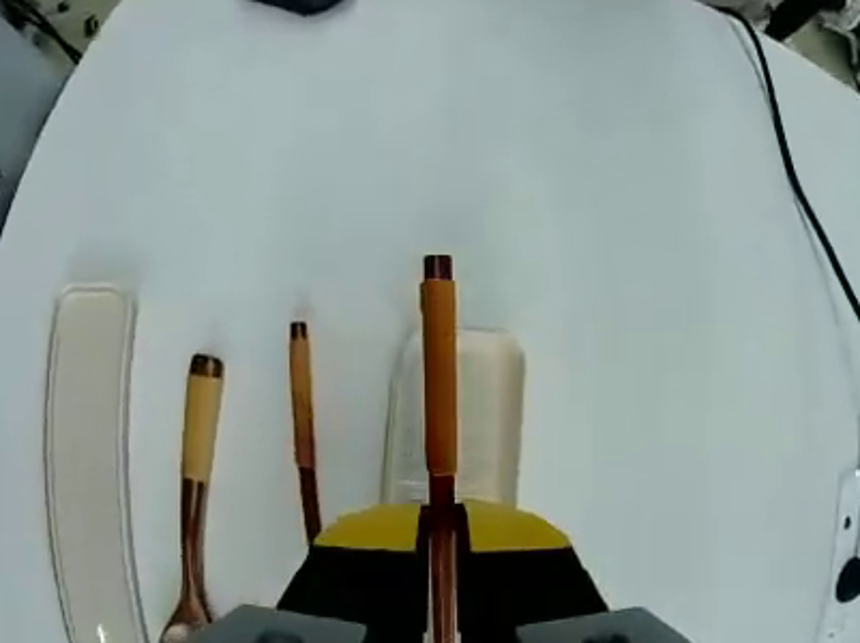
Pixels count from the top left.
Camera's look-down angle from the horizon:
75°
